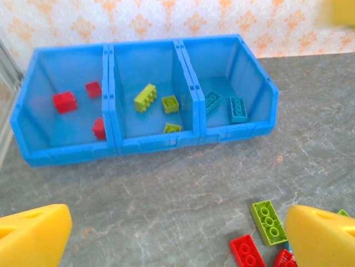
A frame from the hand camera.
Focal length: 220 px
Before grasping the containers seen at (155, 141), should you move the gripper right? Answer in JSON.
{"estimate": false}
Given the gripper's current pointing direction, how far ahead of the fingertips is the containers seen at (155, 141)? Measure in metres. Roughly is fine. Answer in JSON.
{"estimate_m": 0.28}
